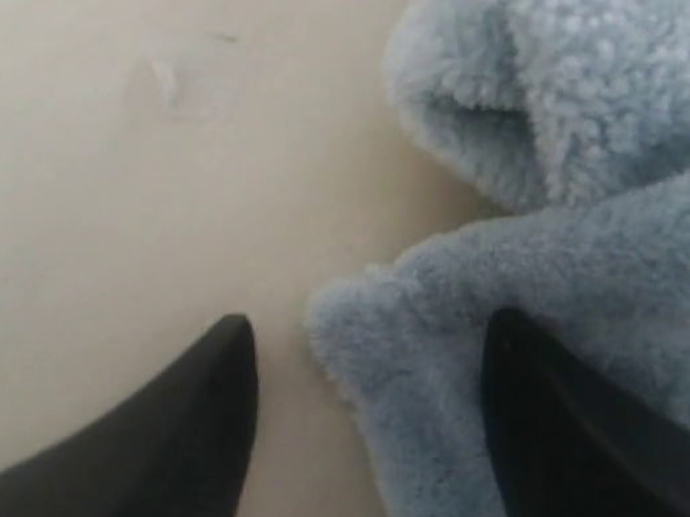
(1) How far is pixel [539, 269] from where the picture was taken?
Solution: ~10.7 cm.
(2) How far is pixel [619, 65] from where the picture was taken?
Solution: ~8.3 cm.
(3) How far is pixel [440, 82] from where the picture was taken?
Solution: ~9.6 cm.
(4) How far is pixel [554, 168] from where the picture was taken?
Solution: ~9.2 cm.
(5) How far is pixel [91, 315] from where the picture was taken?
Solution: ~13.2 cm.
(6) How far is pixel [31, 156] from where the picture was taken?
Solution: ~13.5 cm.
